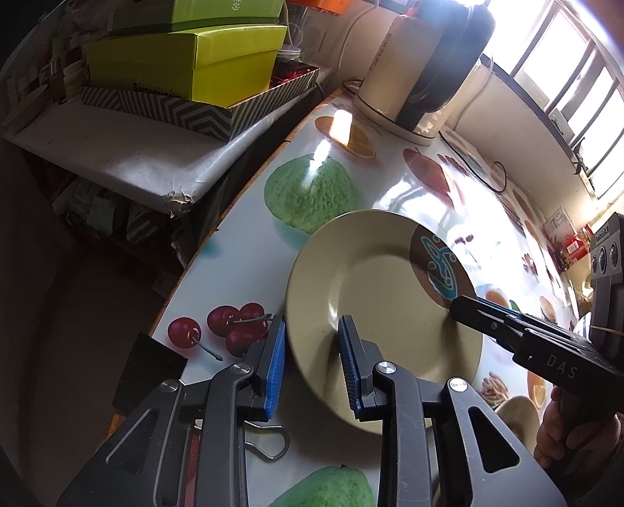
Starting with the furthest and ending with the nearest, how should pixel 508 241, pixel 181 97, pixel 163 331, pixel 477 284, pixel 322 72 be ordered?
pixel 322 72 > pixel 508 241 > pixel 477 284 > pixel 181 97 > pixel 163 331

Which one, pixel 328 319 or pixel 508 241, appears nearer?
pixel 328 319

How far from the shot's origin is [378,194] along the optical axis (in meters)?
0.21

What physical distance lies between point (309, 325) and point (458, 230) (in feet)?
0.67

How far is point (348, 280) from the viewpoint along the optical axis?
5.62 inches

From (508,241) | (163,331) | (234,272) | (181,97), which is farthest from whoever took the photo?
(508,241)

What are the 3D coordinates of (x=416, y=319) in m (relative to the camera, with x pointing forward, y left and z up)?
(0.144, -0.070, -0.038)

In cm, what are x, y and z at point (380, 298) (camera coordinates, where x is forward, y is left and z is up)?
(14.4, -4.4, -2.3)

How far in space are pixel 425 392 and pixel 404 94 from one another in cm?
32.2

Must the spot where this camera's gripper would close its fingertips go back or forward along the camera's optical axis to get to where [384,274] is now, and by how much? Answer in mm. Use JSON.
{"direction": "forward", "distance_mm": 21}

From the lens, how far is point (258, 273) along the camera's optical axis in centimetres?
14.1

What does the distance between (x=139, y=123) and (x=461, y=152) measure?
52.1 cm

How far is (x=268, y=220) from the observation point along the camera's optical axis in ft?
0.53

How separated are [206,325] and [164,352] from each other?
0.03 m

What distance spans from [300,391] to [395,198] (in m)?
0.18

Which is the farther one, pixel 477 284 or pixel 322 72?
pixel 322 72

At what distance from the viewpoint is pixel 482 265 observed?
0.21 m

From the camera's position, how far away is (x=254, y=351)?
0.297ft

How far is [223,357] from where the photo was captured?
11.4cm

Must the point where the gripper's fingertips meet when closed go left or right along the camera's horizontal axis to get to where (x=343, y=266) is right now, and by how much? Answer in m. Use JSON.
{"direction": "right", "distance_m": 0.020}

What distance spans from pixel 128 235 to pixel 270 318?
405mm

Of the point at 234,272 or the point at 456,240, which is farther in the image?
the point at 456,240

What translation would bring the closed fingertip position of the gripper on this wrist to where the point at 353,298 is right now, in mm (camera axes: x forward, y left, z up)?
(8, -25, 13)

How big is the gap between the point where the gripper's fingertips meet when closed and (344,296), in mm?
26

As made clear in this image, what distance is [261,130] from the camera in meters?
0.23

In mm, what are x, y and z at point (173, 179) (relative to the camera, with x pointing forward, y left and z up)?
(157, 106, 64)

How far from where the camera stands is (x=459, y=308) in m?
0.14
